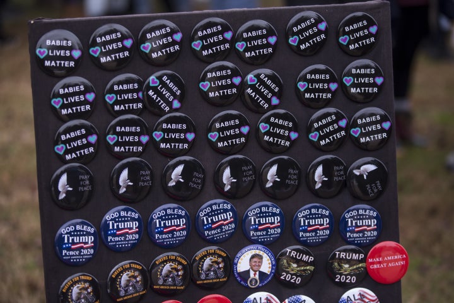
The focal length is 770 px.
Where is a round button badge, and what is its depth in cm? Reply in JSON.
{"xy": [58, 52], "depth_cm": 92.9}
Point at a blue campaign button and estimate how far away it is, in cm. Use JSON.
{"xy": [76, 242], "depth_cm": 94.8}
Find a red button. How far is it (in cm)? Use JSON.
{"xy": [387, 262], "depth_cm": 98.9}
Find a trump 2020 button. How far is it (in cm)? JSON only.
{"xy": [122, 228], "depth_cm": 95.3}
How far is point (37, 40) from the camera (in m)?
0.933
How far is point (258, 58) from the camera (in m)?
0.963
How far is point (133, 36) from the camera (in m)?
0.947
